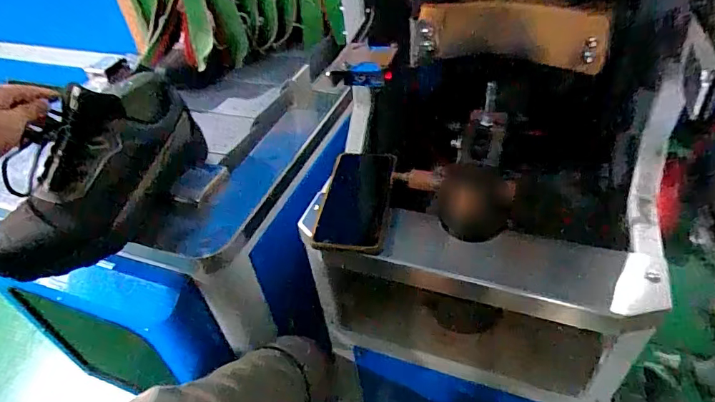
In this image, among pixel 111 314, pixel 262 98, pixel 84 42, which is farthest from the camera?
pixel 84 42

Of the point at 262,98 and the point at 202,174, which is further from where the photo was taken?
the point at 262,98

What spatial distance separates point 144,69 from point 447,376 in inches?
38.05

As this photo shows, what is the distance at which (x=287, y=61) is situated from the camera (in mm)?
1126

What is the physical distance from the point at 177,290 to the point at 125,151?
20.7cm

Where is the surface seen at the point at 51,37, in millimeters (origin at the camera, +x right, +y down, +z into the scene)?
(-756, -404, 1115)

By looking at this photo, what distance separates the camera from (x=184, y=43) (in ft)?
3.33

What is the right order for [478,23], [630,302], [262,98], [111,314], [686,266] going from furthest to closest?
1. [686,266]
2. [262,98]
3. [111,314]
4. [478,23]
5. [630,302]

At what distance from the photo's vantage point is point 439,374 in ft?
2.17

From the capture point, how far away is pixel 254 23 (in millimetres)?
1087

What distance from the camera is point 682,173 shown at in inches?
56.44

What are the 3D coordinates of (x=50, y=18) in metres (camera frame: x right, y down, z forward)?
(-0.737, -0.438, 1.083)

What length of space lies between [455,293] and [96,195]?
47.4cm

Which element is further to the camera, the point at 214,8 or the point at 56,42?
the point at 56,42

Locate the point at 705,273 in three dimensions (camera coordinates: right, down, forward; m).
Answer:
(1.027, 0.214, 1.332)

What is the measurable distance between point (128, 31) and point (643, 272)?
44.17 inches

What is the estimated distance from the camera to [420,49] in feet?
1.77

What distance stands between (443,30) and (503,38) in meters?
0.07

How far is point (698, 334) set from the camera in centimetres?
118.3

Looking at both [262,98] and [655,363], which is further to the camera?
[655,363]

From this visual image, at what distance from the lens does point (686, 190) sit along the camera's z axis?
144.5 centimetres

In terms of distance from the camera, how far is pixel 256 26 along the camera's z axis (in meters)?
1.09

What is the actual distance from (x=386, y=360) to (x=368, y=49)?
0.46 m
